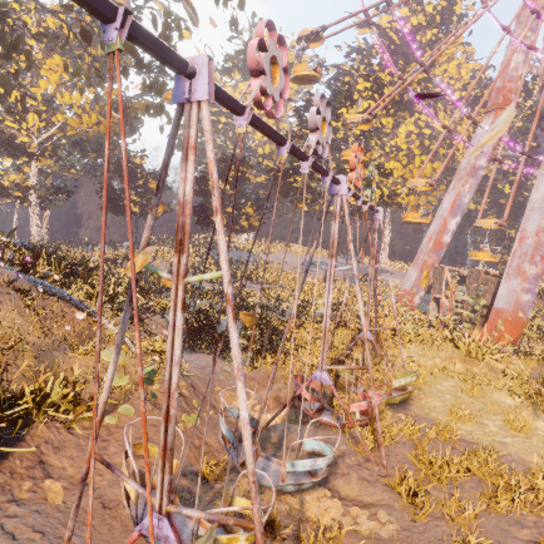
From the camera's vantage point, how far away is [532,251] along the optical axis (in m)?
23.4

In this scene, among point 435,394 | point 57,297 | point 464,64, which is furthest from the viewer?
point 464,64

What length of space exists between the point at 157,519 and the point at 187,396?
296 inches

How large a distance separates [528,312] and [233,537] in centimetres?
2260

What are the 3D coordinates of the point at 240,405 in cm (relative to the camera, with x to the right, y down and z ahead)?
(-30, 118, 358)

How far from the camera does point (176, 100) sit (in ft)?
12.2

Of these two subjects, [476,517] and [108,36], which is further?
[476,517]

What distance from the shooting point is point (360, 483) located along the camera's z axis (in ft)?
28.5

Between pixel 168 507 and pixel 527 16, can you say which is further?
pixel 527 16

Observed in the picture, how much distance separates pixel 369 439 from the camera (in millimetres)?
9897

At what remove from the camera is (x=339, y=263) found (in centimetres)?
5888

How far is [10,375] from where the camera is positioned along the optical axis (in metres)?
8.85

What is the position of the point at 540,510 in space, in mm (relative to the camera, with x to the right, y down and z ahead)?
(4943, 4455, 8391)

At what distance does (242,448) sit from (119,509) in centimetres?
254

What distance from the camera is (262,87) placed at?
5.09m

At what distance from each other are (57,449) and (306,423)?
7156 millimetres

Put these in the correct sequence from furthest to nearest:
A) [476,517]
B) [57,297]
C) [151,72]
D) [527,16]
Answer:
[527,16] → [151,72] → [57,297] → [476,517]

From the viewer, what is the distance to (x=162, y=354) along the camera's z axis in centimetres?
1284

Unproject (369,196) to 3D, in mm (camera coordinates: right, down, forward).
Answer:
(2853, -2327, 12608)

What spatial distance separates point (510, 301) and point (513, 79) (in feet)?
56.1

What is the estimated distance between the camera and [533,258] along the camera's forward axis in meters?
23.3

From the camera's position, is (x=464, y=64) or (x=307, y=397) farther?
(x=464, y=64)

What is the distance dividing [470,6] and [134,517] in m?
65.6
